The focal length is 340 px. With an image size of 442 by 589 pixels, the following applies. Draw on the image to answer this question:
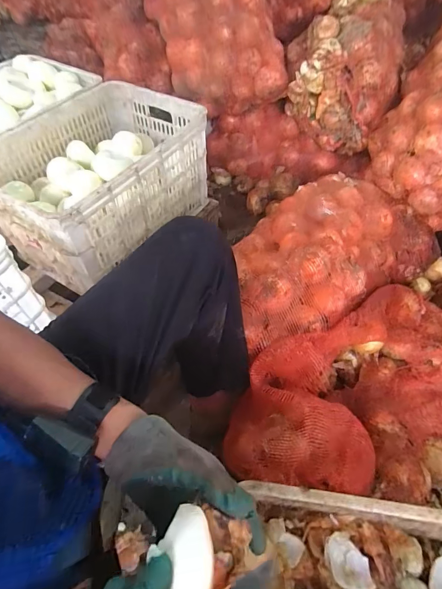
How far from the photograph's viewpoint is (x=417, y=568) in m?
0.648

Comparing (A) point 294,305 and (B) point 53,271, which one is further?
(B) point 53,271

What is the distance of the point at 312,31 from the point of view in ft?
3.217

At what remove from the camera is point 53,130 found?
84.2 centimetres

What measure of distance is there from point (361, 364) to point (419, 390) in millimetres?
133

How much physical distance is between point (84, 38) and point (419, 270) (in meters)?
1.727

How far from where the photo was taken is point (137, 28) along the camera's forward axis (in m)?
1.043

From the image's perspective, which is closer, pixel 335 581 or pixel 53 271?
pixel 335 581

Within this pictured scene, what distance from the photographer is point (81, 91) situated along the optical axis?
2.826 feet

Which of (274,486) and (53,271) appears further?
(53,271)

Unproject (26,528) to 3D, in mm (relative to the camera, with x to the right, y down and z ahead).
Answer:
(-170, 206, 298)

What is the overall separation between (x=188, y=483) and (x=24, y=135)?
33.68 inches

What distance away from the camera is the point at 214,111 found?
1.126 meters

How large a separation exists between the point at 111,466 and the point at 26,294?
0.441 m

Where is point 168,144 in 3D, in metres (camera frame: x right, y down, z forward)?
(-0.119, -0.339, 0.762)

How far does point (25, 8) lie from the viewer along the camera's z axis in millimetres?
1915

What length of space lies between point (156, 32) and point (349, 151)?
70.2 cm

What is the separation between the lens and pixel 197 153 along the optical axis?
34.59 inches

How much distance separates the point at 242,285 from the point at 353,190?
1.442 feet

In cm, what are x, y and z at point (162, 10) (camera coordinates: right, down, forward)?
(-16.2, -79.4, 94.2)

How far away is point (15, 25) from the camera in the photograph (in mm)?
2012

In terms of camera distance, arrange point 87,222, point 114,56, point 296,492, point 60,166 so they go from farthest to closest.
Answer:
point 114,56 → point 60,166 → point 87,222 → point 296,492

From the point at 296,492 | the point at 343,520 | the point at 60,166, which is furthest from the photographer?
the point at 60,166
